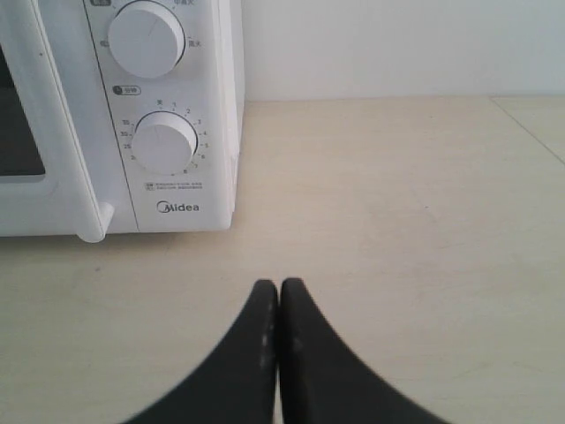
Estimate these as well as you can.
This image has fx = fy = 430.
Which is farther out, the tabletop at (531, 132) or the dial panel at (164, 142)?

The tabletop

farther from camera: the surface at (67, 171) than the surface at (278, 60)?

Nope

Is it the surface at (469, 193) or the surface at (323, 51) that's farther from the camera?

The surface at (323, 51)

What depth does the camera see the surface at (364, 209) at, in cm? Round it.

44 centimetres

delta depth the surface at (38, 323) vs the surface at (333, 336), in cm? Round it.

24 centimetres

